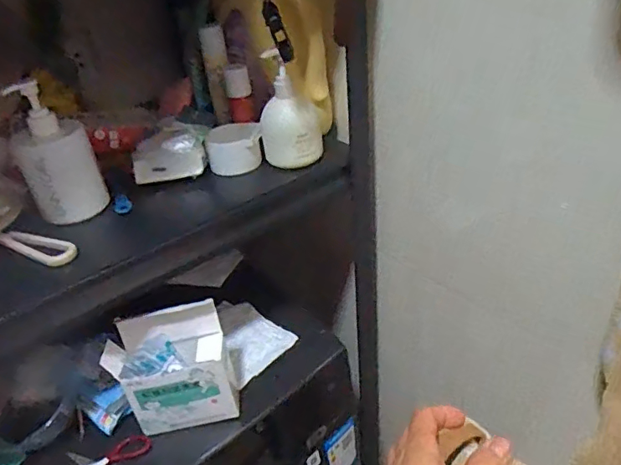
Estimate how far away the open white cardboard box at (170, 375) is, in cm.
62.7
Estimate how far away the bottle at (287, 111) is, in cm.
65.5
